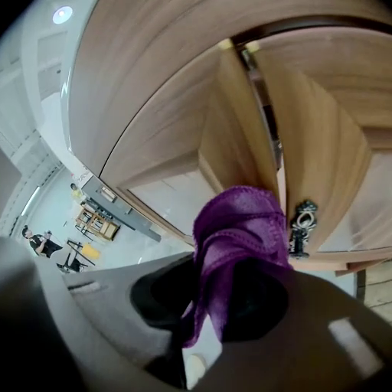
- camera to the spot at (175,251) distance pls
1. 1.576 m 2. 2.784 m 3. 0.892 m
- 3
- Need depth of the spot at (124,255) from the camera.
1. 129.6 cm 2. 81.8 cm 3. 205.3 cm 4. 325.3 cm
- 1
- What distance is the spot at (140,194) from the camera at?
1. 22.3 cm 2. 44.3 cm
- 1
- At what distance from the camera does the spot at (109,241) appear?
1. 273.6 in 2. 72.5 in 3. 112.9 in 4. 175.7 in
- 2
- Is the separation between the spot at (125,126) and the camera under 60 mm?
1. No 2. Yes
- 1
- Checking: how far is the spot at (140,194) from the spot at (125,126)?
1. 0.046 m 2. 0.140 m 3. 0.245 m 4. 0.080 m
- 2
